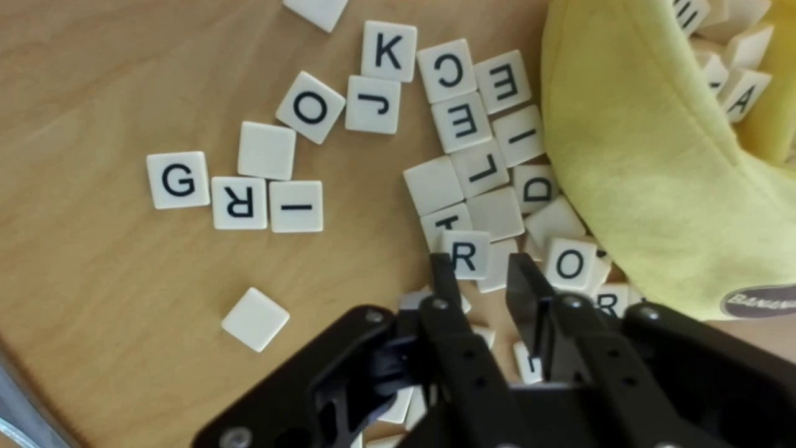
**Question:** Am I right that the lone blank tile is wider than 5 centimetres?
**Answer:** No.

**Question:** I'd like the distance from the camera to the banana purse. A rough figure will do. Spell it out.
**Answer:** Fifteen centimetres.

